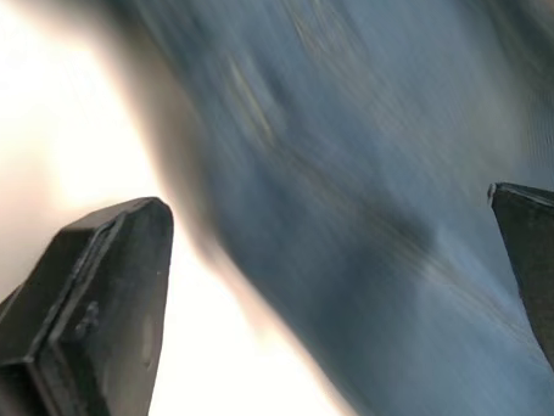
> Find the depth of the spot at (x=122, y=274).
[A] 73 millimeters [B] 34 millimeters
[A] 73 millimeters
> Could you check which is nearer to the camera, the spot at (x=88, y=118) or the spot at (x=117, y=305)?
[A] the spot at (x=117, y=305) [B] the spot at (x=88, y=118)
[A] the spot at (x=117, y=305)
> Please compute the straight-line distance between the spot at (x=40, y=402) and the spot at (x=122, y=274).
20 millimeters
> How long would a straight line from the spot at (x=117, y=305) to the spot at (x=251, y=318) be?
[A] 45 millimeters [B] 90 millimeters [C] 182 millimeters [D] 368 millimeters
[A] 45 millimeters
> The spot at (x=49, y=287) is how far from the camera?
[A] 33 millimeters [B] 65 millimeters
[B] 65 millimeters
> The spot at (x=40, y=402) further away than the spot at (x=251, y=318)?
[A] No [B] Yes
[A] No
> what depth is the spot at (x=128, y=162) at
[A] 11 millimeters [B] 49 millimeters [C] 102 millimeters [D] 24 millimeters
[C] 102 millimeters
